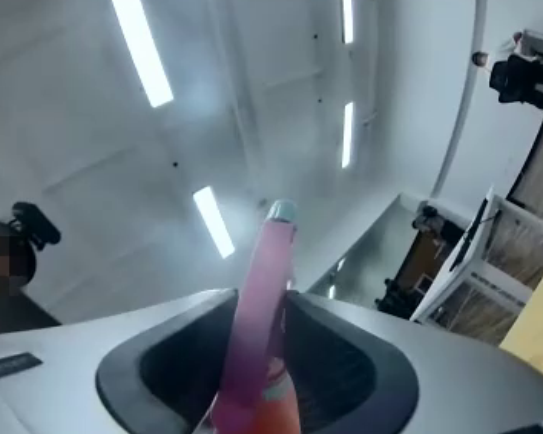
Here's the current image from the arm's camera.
Could you estimate how far the point at (x=75, y=111) is from the camera in meters? No need to be exact.
=> 2.1
Find the distance between the point at (x=250, y=212) and the camera. [meters] No need to be exact.
=> 4.9
how far the point at (x=250, y=212) from the point at (x=243, y=6)
[meters] No need to be exact.
=> 3.8
Give the range difference of the point at (x=442, y=180) relative to the point at (x=270, y=31). [meters] No need to be exact.
=> 2.0
